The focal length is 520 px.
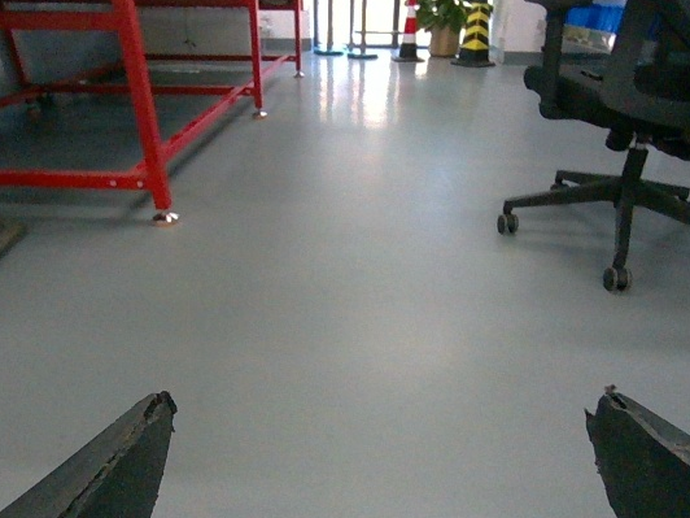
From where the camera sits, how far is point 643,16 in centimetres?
115.1

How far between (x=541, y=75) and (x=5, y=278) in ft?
4.877

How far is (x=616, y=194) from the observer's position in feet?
4.857

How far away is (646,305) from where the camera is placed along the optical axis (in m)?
1.229

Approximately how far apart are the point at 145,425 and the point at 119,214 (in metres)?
1.705

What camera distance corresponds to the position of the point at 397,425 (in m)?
0.872

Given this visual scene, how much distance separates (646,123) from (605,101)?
0.377ft

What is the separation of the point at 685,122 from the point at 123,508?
138.1cm

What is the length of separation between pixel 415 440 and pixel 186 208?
116.2cm

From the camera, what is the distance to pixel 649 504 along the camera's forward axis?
81 mm

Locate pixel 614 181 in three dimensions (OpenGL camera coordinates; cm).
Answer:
(75.6, 21.7, -149.2)

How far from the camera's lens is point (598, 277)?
134.8 centimetres

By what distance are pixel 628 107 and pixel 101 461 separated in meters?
1.347

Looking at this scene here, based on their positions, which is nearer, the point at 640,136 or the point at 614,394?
the point at 614,394

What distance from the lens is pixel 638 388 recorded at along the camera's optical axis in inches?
38.12

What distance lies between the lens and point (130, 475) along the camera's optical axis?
8.3 cm

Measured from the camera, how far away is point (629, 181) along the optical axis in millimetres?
1470

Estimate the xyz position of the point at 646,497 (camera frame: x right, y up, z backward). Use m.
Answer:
(0.048, -0.038, -0.081)

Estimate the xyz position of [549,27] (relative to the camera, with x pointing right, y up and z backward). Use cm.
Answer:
(51.7, 58.5, -136.4)
